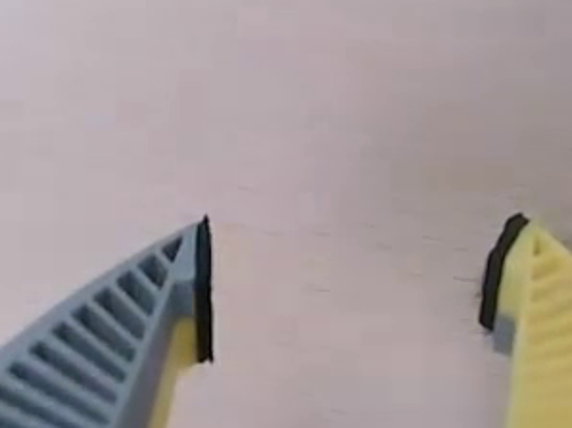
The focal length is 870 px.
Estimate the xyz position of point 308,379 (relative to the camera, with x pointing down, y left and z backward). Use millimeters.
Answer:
(35, -5, -194)

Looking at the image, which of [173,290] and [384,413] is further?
[384,413]

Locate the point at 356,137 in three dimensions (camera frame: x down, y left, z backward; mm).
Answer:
(-17, -15, -191)

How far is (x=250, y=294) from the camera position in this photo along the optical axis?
192mm

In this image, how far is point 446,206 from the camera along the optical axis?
0.633 feet

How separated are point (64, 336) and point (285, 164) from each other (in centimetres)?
9.4

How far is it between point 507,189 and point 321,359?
0.055m

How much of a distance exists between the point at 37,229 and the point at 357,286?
7.1 cm

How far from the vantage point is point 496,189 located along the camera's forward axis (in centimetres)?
19.4

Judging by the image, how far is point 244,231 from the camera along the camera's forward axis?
0.191 m

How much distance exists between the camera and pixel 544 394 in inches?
3.91

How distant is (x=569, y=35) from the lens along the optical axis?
0.193 m

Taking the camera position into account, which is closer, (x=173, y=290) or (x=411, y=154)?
(x=173, y=290)

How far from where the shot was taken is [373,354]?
0.194m

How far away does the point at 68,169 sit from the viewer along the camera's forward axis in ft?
0.615

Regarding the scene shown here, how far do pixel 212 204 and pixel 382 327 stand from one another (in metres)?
0.046

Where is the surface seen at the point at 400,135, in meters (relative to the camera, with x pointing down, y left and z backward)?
(-0.017, -0.025, -0.191)

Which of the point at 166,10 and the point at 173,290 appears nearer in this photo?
the point at 173,290

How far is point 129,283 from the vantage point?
114 mm

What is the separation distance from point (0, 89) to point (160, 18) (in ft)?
0.124
